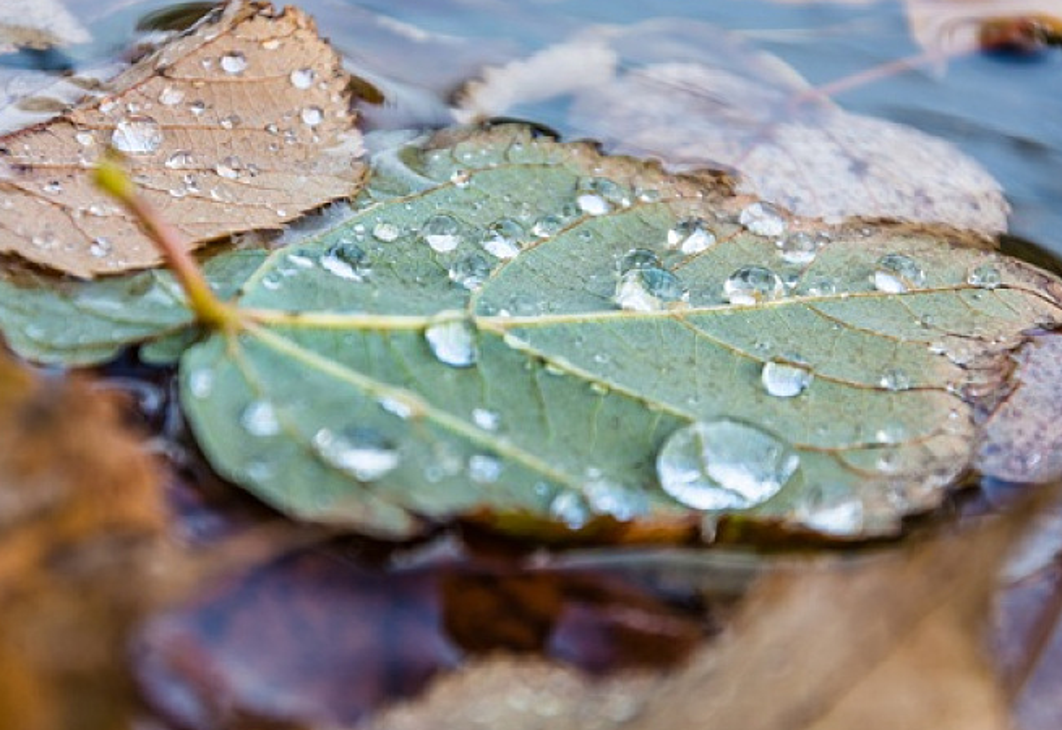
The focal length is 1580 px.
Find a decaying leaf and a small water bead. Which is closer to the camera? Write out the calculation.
Decaying leaf: pixel (741, 124), depth ≈ 12.4 cm
Small water bead: pixel (723, 464), depth ≈ 8.3 cm
Comparison: 8.3 < 12.4
Closer: small water bead
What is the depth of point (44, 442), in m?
0.071
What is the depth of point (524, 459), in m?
0.081
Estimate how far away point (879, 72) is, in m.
0.134
